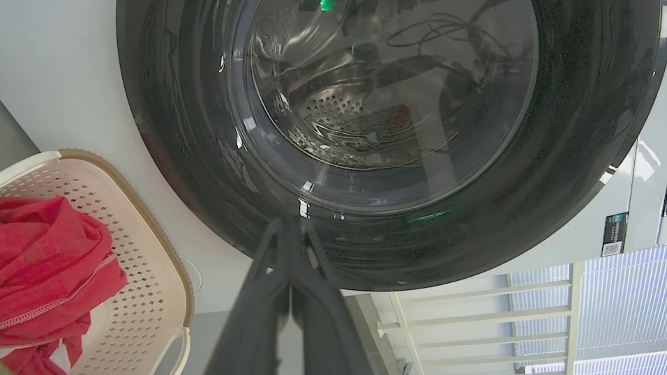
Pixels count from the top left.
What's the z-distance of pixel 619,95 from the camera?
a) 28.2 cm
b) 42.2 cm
a
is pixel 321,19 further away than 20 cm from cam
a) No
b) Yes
b
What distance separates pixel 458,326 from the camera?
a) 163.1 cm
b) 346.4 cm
a
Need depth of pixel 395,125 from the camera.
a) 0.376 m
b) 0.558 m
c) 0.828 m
a
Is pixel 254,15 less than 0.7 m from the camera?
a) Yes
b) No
a
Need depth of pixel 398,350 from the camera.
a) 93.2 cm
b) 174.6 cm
b
